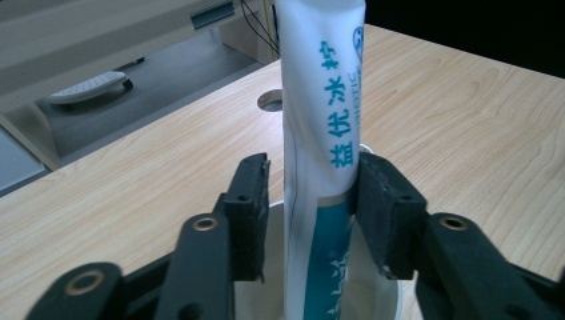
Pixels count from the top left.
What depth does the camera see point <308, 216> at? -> About 9.3 cm
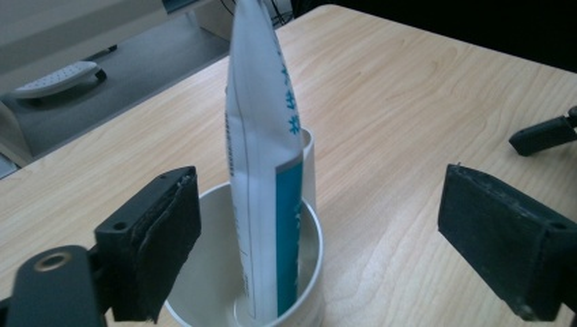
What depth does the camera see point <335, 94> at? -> About 35.2 cm
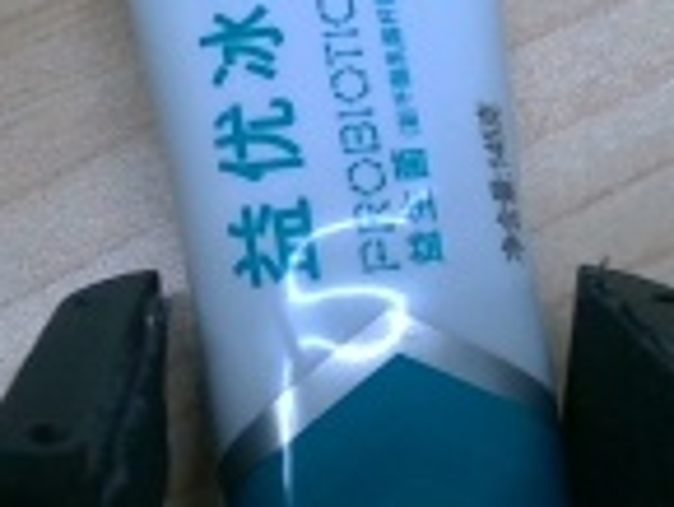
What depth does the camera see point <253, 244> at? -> About 9.5 cm
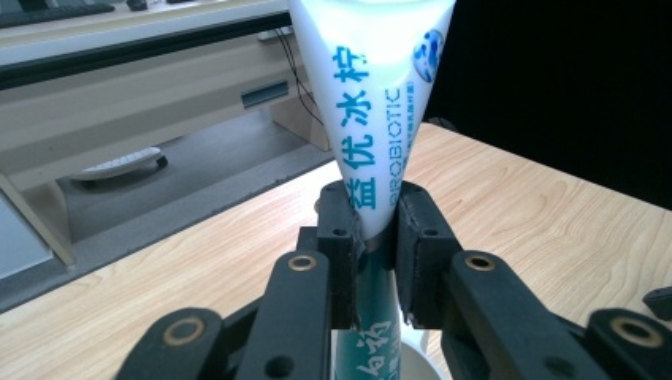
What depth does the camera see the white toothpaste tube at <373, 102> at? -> About 7.7 cm
